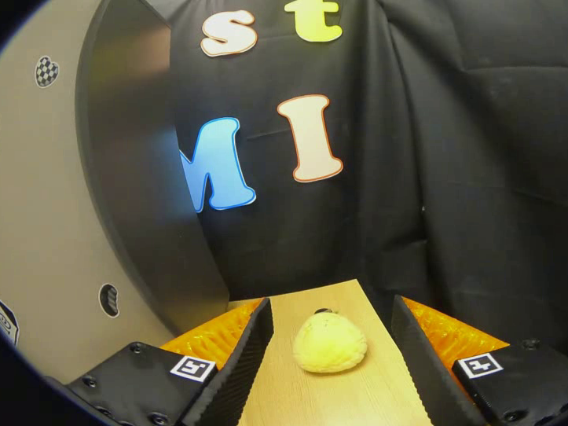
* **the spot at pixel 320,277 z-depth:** 33.3 inches
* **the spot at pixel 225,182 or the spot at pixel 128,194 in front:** The spot at pixel 128,194
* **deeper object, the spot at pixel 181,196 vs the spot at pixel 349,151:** The spot at pixel 349,151
